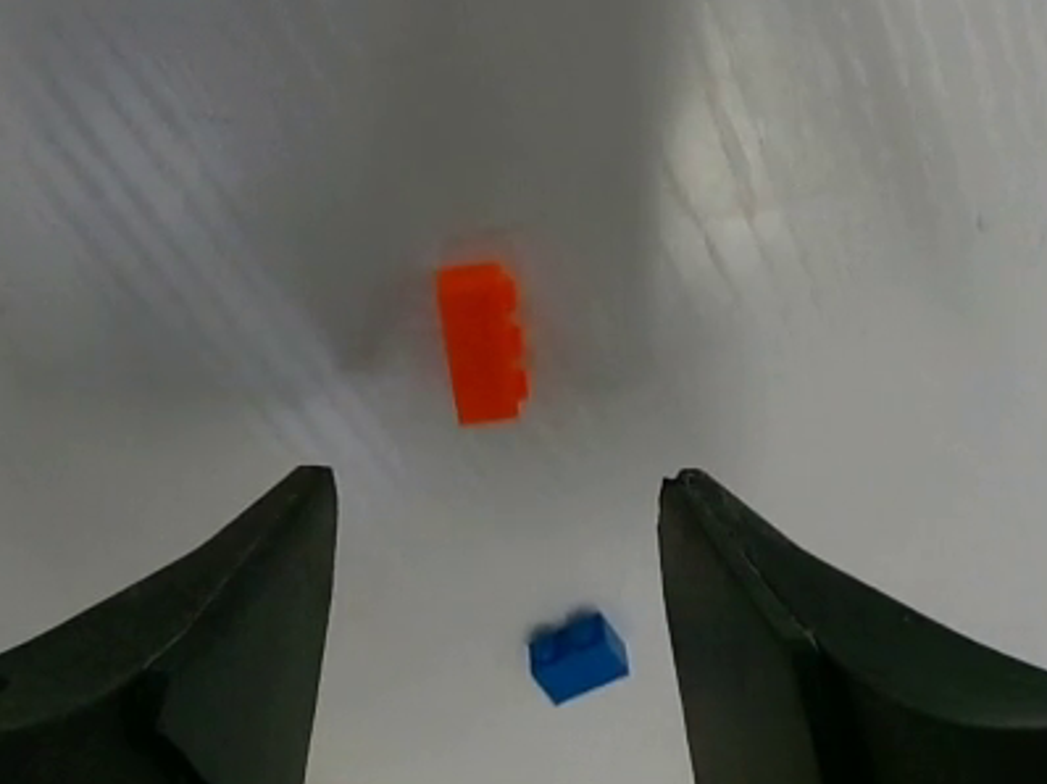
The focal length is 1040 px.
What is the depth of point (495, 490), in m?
0.175
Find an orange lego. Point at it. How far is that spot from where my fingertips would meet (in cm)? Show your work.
Where the fingertips would meet: at (494, 492), depth ≈ 14.9 cm
Orange lego: at (474, 290), depth ≈ 15.2 cm
Forward = object depth - fingertip depth = 15.2 - 14.9 = 0.3 cm
Right of the fingertips ≈ -0.3 cm
Down from the fingertips ≈ -2.9 cm
Total distance = sqrt(forward^2 + right^2 + down^2) = sqrt(0.3^2 + (-0.3)^2 + (-2.9)^2) = 2.9 cm
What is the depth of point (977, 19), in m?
0.140
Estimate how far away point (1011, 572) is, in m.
0.190
